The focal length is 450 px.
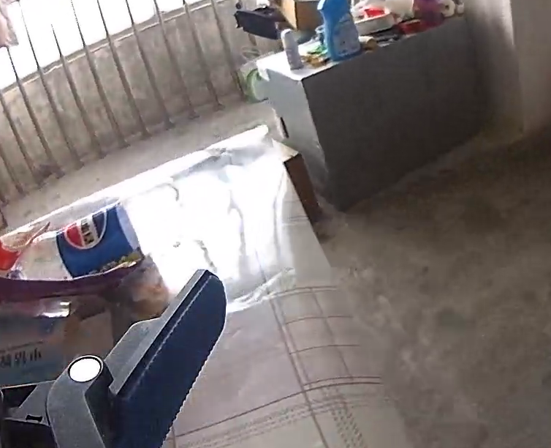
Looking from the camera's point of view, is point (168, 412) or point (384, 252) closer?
point (168, 412)

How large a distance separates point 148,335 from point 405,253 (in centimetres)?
97.8

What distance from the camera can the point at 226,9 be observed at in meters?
2.189

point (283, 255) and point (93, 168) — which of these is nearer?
point (283, 255)

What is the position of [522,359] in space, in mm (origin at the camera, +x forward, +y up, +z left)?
(677, -253, -410)

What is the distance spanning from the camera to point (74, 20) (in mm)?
2040

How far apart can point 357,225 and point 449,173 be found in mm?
316

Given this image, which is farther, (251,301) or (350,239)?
(350,239)

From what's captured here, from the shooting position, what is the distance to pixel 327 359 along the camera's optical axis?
294mm

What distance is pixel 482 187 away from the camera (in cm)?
110.4

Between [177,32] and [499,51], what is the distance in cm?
167.5

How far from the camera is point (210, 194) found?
527mm

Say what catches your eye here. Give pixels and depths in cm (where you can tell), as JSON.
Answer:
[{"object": "bare concrete floor", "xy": [506, 256], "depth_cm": 88.1}, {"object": "purple foil wrapper", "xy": [23, 289]}, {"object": "flat white-and-blue printed paper pack", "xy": [23, 351]}]

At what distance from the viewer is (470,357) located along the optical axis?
0.728 m

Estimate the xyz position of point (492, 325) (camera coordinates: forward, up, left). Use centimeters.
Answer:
(76.1, -20.3, -39.3)

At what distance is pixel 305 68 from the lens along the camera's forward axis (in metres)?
1.110

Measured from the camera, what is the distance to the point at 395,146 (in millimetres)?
1216

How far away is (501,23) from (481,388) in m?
1.015
